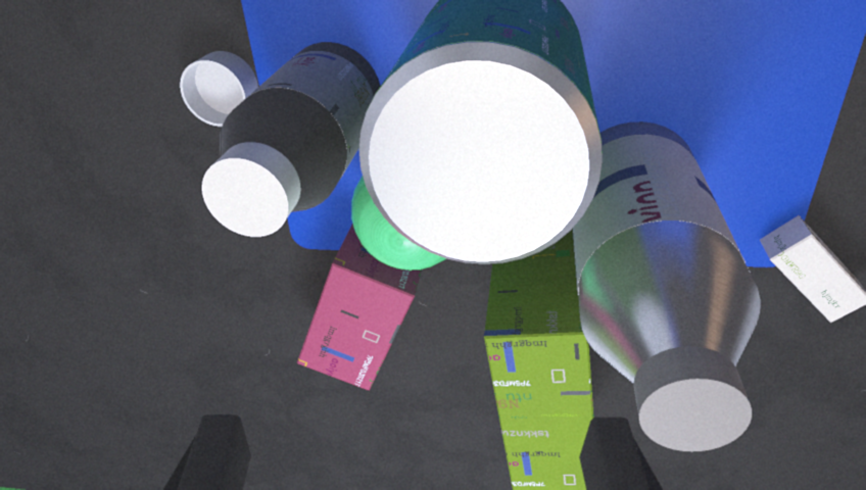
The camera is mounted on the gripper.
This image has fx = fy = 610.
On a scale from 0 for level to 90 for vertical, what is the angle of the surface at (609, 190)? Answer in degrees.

90°.

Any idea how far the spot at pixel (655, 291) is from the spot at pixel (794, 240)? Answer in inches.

5.4 inches.

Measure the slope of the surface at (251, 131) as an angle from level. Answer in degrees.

63°.

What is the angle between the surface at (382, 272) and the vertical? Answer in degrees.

0°.

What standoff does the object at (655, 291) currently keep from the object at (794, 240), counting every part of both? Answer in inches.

1.7 inches.

